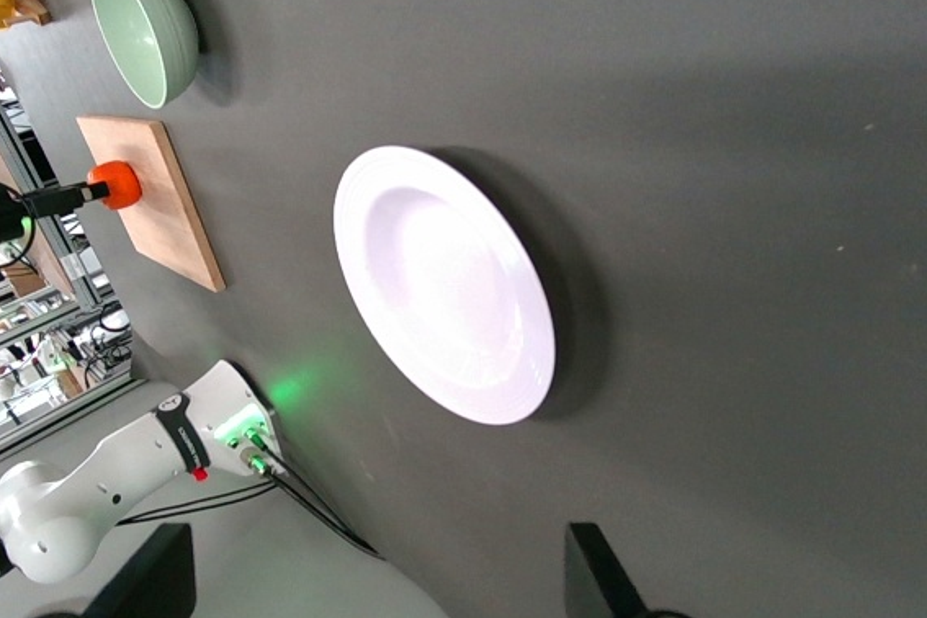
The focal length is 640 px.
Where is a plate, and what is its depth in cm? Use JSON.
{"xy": [445, 285], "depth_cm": 48.0}
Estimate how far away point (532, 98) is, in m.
0.354
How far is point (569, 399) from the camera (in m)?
0.449
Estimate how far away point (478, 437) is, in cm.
56.5
